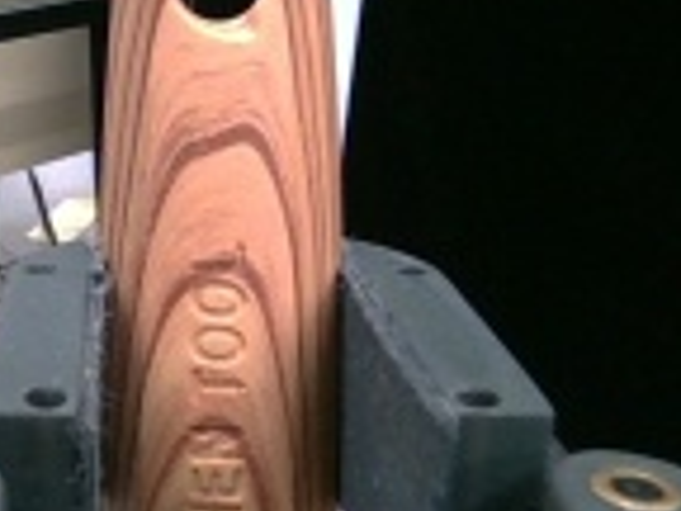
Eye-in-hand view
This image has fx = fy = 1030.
nearer the camera? the spot at pixel [678, 385] or the spot at pixel [82, 201]
The spot at pixel [678, 385]
nearer the camera? the spot at pixel [125, 347] or the spot at pixel [508, 153]
The spot at pixel [125, 347]
What is the depth value of the spot at pixel [494, 229], in feet? Don't use digits.
Four feet
Where along the depth axis is the spot at pixel [461, 35], counting from the camera, in feet? Don't use digits.
Four feet
